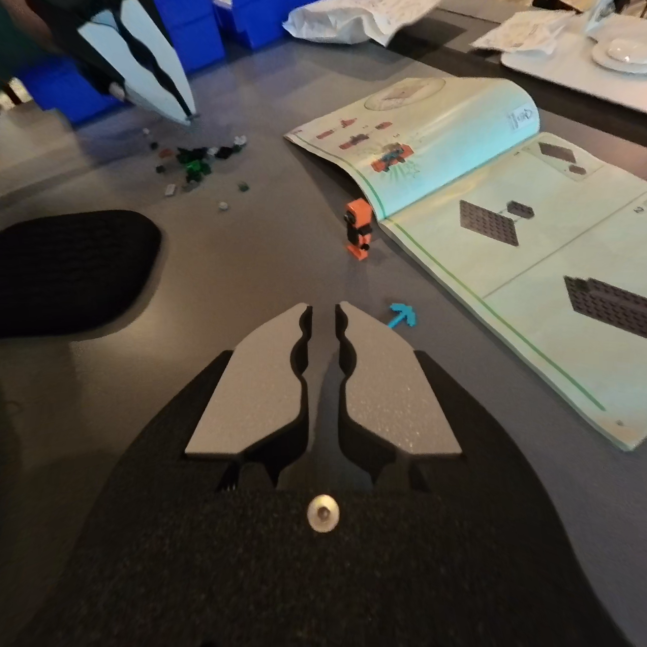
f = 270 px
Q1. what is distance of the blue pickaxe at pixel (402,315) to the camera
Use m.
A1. about 0.181 meters

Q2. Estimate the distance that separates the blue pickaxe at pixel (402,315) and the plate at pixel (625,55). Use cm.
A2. about 37.5 centimeters

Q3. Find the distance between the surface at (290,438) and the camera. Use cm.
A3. about 7.0 centimeters

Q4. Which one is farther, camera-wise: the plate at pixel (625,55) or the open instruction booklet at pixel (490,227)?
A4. the plate

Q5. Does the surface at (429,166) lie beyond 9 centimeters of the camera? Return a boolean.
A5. true

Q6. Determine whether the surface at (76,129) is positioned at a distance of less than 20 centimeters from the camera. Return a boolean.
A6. false

